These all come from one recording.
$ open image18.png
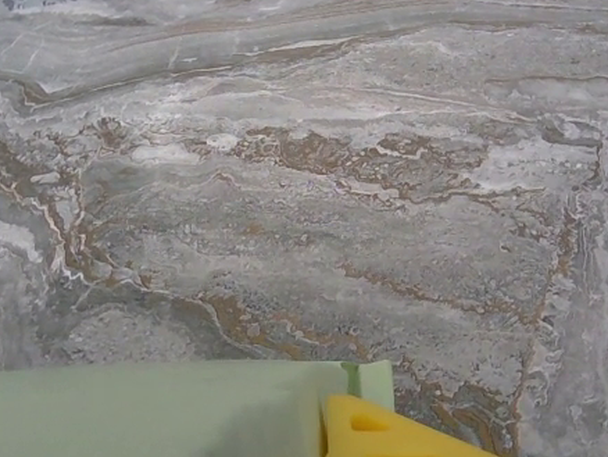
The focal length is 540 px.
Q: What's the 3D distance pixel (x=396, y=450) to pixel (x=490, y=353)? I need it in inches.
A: 4.8
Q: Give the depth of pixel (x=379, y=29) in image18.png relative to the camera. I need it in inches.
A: 12.9
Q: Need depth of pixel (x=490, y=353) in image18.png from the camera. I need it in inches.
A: 7.2
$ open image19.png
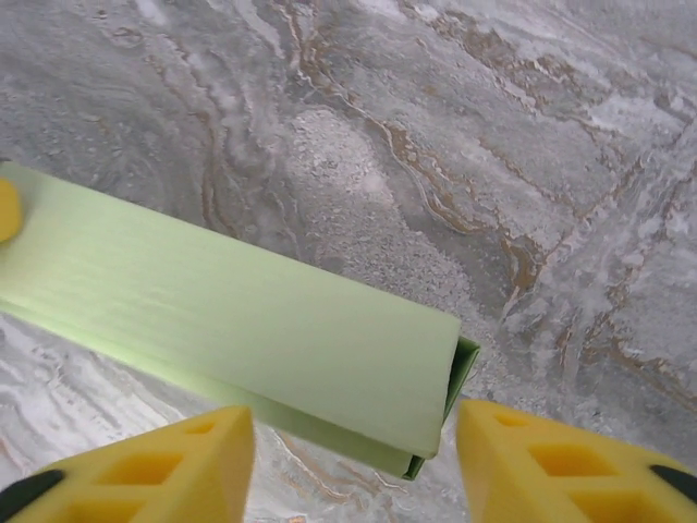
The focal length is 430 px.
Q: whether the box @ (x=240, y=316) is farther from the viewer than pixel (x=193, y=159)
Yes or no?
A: No
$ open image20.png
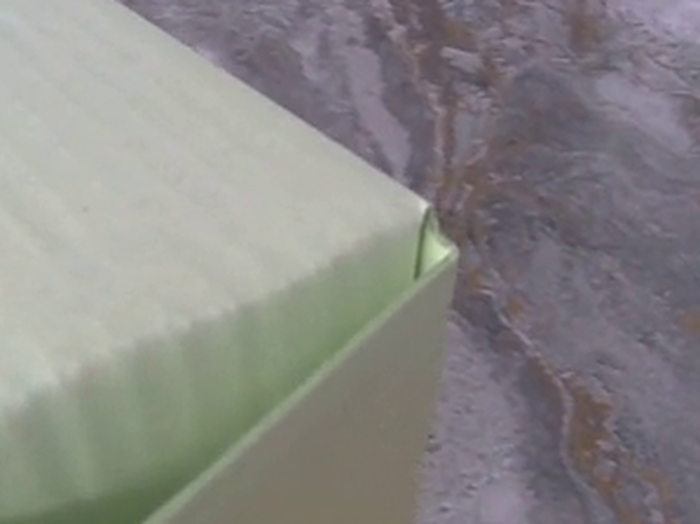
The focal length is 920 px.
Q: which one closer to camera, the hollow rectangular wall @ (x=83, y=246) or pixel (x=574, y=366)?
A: hollow rectangular wall @ (x=83, y=246)
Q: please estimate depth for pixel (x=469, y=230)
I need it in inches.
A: 11.7
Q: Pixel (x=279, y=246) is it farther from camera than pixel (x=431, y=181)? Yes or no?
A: No
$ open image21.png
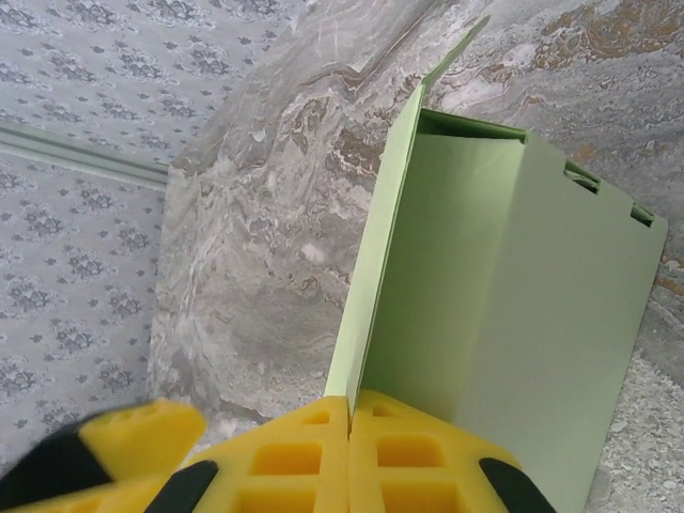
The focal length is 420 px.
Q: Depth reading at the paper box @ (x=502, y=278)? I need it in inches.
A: 3.5
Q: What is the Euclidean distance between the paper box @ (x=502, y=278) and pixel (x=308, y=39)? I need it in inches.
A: 14.4
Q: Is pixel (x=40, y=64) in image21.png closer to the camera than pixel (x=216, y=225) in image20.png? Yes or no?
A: No
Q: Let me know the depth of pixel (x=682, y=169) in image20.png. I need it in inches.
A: 11.5
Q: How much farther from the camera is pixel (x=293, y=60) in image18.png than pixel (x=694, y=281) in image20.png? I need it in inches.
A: 1.8
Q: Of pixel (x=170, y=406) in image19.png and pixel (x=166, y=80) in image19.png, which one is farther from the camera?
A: pixel (x=166, y=80) in image19.png
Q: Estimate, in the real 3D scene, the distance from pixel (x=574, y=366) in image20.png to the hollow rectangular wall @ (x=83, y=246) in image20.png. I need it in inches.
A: 8.8
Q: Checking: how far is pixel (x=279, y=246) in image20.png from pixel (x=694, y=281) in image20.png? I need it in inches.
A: 9.2
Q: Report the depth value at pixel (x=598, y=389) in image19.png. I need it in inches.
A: 8.1
